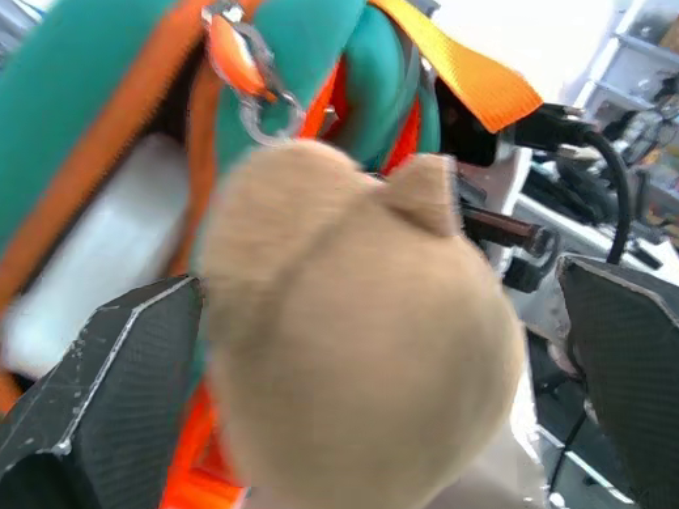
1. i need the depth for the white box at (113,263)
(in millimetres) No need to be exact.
117 millimetres
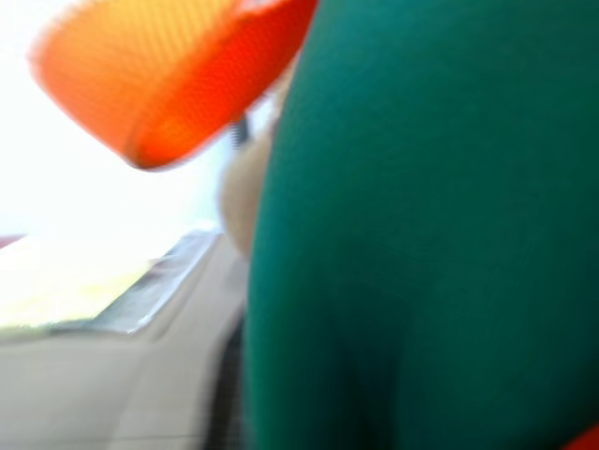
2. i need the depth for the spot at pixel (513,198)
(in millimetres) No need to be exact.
50 millimetres
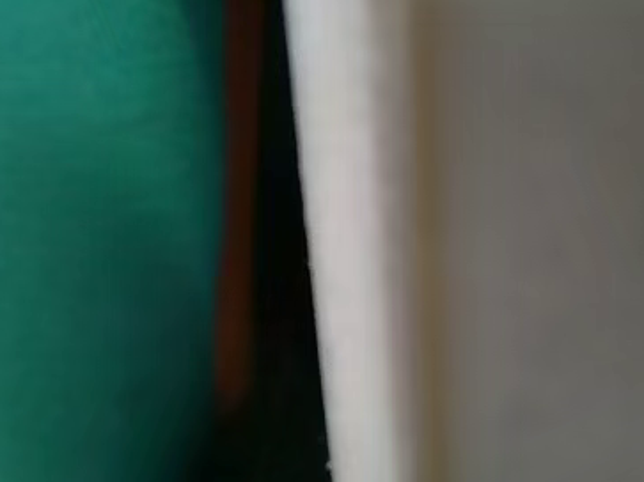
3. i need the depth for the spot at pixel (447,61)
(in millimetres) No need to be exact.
49 millimetres
